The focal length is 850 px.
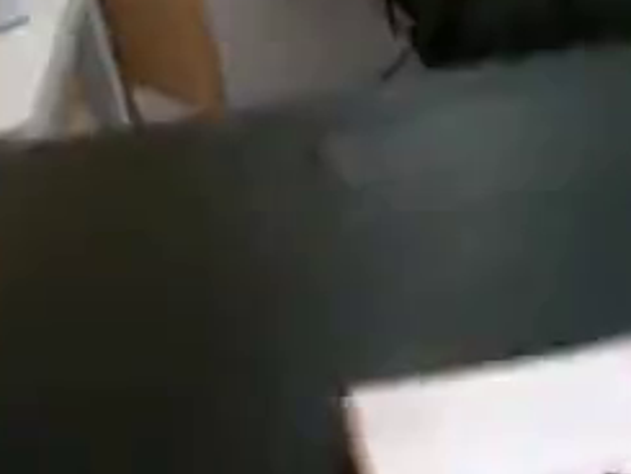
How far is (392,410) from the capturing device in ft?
1.174

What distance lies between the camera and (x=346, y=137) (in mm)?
572

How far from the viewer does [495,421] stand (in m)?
0.338

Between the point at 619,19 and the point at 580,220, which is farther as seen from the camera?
the point at 619,19

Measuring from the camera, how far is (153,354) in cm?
42.0

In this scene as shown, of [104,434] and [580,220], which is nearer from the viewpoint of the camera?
[104,434]

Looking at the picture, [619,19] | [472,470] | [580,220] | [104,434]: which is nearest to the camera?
[472,470]

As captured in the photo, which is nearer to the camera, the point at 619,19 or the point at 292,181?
the point at 292,181

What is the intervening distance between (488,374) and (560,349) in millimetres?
38

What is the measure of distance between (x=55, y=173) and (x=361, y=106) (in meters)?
0.210

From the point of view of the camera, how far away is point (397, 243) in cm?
46.6

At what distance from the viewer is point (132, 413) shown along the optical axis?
38.8 cm

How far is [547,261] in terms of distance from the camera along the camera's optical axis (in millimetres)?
432

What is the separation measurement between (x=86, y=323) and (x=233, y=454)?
0.429 feet

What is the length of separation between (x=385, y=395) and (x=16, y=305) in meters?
0.217

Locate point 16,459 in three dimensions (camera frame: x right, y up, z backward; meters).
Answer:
(-0.127, -0.096, -0.375)

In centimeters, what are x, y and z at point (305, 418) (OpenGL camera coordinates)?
(-0.3, -7.9, -36.7)

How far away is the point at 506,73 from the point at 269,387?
1.105 feet

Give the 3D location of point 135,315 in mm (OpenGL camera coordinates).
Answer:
(-91, -41, -448)

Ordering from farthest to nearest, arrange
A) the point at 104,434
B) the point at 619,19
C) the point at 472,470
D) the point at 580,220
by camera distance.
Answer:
the point at 619,19
the point at 580,220
the point at 104,434
the point at 472,470

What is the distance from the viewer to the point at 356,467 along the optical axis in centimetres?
34.0

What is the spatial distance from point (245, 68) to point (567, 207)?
2.460 metres

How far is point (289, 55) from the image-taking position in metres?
2.881
